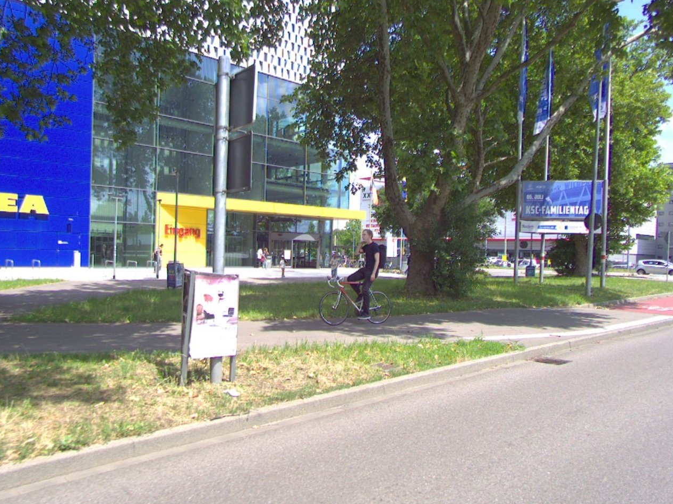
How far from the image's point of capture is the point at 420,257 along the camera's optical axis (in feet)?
50.9

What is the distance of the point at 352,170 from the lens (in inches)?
692

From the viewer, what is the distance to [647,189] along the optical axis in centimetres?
3740

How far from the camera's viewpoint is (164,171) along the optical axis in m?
52.1

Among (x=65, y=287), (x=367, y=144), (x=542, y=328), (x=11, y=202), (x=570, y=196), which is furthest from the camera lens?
(x=11, y=202)

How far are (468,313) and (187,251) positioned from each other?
93.2ft

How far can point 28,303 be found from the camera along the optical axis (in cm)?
1411

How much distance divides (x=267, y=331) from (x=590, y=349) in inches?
212

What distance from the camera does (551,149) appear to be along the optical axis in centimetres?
2892

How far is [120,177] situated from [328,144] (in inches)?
1586

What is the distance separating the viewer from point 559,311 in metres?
14.1

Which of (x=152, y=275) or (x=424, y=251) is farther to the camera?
(x=152, y=275)

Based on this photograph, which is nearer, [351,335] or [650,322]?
[351,335]

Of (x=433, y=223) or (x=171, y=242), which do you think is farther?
(x=171, y=242)

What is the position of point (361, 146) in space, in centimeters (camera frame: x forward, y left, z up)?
(1882, -81, 357)

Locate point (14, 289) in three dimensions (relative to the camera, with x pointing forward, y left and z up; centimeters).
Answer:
(1822, 1199, -135)

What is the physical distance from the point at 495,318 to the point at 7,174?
92.2 ft

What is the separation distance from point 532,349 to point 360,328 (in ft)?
9.75

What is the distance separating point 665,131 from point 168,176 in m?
41.2

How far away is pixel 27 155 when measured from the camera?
28.9 meters

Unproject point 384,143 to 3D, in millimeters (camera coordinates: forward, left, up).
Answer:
(15881, -1370, 3072)

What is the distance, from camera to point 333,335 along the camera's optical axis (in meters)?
9.26

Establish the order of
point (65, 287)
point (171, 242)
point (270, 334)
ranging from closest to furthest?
point (270, 334), point (65, 287), point (171, 242)
